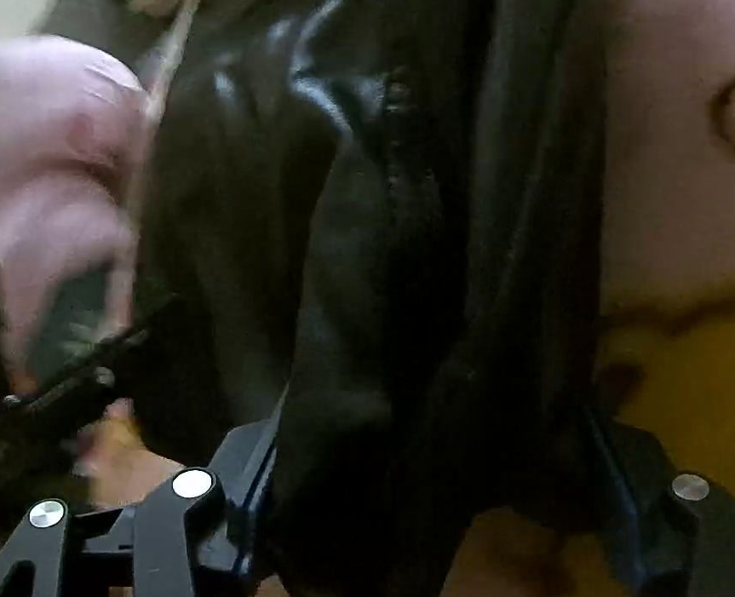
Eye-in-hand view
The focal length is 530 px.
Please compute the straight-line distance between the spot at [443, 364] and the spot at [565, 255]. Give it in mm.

30

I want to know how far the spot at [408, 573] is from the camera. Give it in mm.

90

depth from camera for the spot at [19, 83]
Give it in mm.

776

